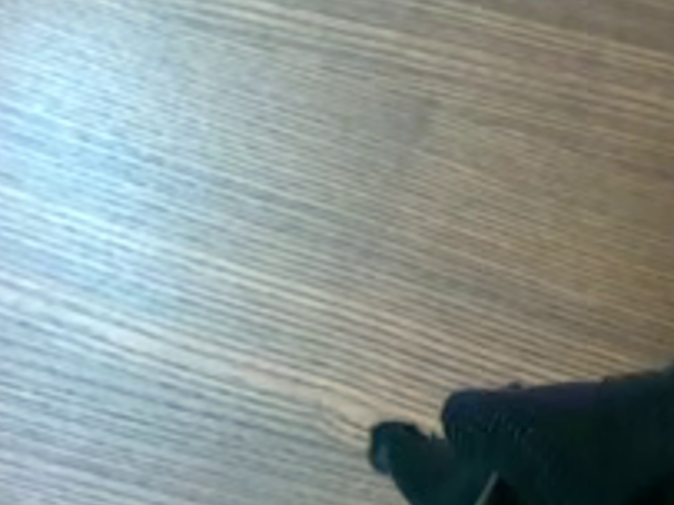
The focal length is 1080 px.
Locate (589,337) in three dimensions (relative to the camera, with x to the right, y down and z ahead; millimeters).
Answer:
(73, 25, 312)

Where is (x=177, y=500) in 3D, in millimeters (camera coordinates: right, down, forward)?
(-41, 67, 322)

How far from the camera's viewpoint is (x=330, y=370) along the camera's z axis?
321mm

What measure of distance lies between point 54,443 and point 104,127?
0.293 feet

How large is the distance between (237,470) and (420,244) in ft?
0.261

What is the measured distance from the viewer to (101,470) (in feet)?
1.067

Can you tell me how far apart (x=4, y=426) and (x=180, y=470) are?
0.162 ft

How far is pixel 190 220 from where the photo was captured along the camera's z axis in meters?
0.330

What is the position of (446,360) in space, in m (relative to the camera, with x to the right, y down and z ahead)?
(0.032, 0.031, 0.317)

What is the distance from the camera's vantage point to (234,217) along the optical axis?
1.079 feet

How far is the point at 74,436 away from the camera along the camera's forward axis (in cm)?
32.7

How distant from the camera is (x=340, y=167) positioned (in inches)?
12.87

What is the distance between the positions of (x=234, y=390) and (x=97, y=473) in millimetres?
41

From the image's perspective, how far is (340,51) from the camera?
33.1 cm

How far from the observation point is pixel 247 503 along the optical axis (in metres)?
0.319

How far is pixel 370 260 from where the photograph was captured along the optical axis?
0.323m

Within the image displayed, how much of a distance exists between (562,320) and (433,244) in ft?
0.145
